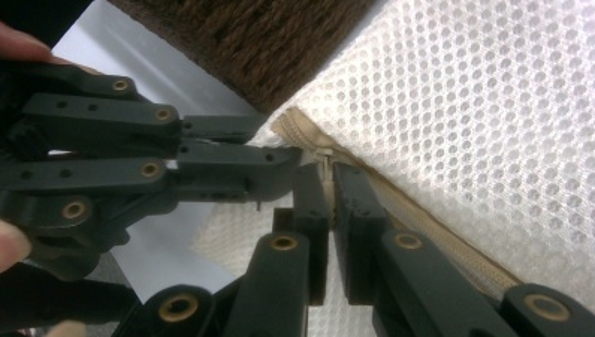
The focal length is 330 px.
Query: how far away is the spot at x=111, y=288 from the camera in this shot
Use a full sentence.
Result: The depth of the spot at x=111, y=288 is 398 mm.
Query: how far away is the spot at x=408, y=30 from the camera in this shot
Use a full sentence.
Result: The depth of the spot at x=408, y=30 is 93 mm.
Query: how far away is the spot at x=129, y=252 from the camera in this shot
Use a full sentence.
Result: The depth of the spot at x=129, y=252 is 211 mm.
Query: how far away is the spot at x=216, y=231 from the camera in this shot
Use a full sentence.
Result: The depth of the spot at x=216, y=231 is 140 mm.
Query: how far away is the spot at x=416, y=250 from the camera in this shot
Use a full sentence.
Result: The depth of the spot at x=416, y=250 is 65 mm.
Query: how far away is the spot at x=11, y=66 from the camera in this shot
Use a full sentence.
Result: The depth of the spot at x=11, y=66 is 119 mm.
